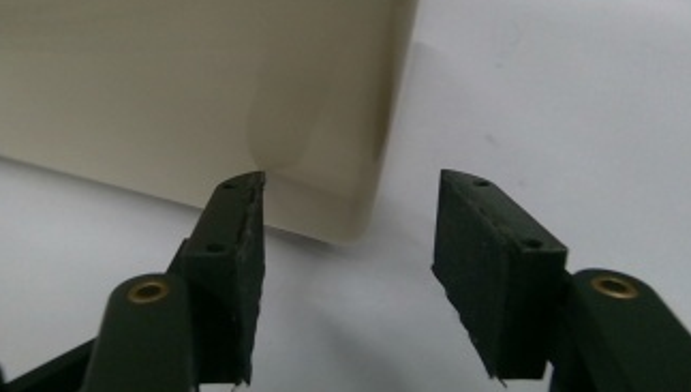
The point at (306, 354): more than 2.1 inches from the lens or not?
Yes.
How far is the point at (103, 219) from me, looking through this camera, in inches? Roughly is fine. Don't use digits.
Six inches.
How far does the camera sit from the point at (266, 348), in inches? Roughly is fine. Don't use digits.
Five inches.
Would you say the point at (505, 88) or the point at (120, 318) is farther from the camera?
The point at (505, 88).
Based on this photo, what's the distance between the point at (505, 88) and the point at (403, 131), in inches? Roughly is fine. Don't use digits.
Two inches.
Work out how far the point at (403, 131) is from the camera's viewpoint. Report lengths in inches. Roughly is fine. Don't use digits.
Seven inches.
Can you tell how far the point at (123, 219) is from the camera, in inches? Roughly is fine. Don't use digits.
Six inches.
